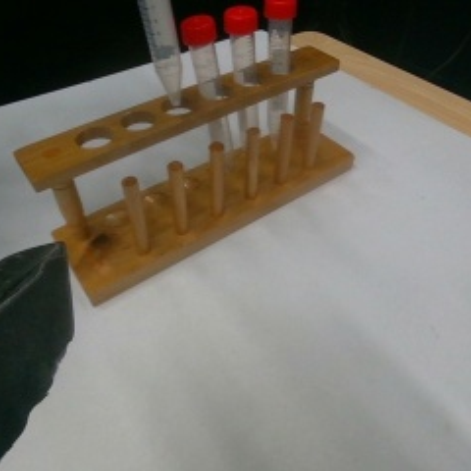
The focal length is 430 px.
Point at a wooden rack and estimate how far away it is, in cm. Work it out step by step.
Position in the image: (126, 240)
Edges: (66, 222), (318, 102)
Apparent size = √((318 − 66)² + (222 − 102)²) = 279 px
Physical size ≈ 19.3 cm
Depth = focal length × physical size ÷ apparent size = 430 × 19.3 ÷ 279 = 29.7 cm
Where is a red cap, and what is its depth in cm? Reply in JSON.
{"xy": [199, 28], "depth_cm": 25.4}
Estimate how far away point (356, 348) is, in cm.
25.2
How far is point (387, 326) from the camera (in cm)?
26.2
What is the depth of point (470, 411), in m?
0.23
